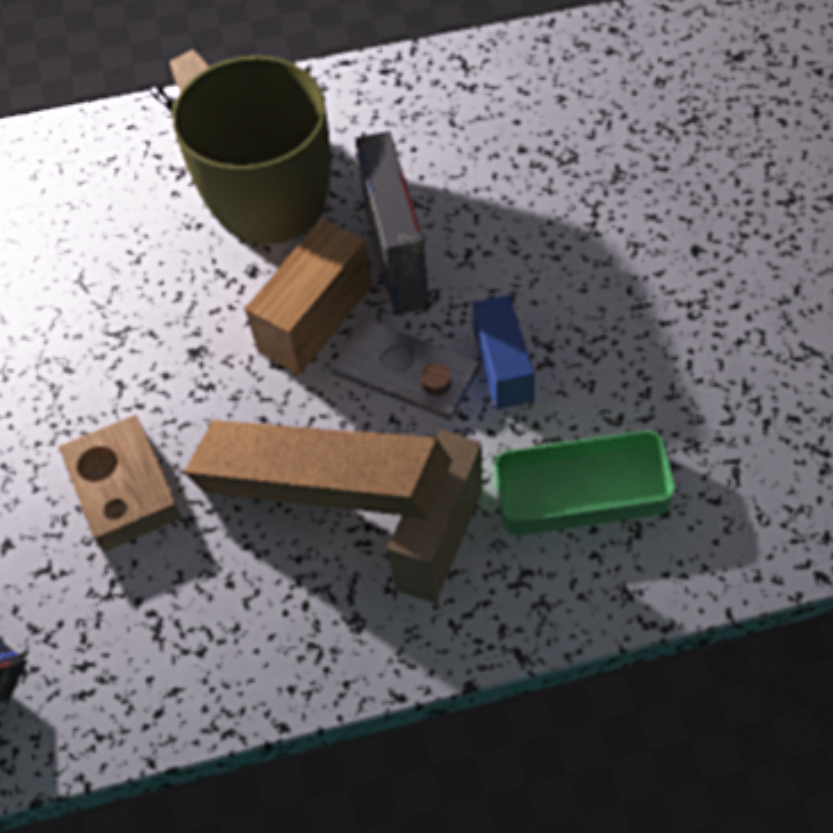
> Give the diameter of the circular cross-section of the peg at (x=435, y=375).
2.3 cm
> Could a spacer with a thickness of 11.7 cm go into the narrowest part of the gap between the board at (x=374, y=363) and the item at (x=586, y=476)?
no
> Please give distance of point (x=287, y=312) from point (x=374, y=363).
7.9 cm
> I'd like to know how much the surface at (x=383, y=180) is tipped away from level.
0°
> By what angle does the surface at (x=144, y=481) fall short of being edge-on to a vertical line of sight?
90°
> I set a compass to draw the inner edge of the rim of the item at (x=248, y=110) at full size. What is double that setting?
11.4 cm
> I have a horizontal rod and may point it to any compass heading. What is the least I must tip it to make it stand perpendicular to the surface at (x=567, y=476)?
90°
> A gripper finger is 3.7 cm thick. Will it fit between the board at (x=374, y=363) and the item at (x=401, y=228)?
no
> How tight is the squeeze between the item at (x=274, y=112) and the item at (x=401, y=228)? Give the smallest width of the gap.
2.2 cm
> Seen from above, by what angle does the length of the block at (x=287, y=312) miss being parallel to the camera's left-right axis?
57°
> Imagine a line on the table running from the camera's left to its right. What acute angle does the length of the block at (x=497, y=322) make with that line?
78°
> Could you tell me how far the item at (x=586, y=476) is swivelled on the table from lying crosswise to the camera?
7°
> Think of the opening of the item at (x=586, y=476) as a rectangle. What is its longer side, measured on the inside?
12.1 cm
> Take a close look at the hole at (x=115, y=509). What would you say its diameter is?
1.7 cm
